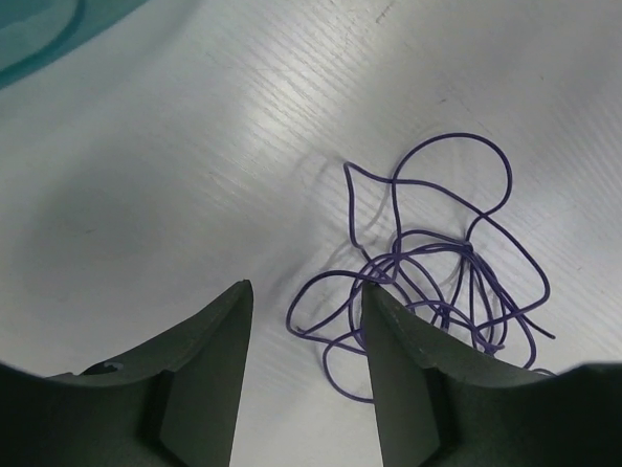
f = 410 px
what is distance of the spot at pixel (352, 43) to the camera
16.1 centimetres.

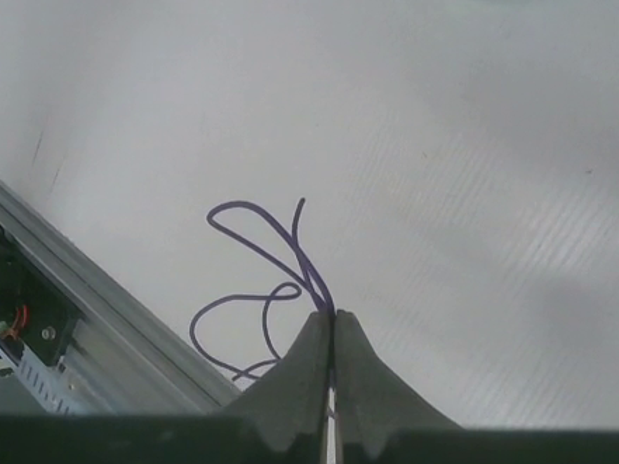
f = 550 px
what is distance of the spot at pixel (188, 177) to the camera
46.2 centimetres.

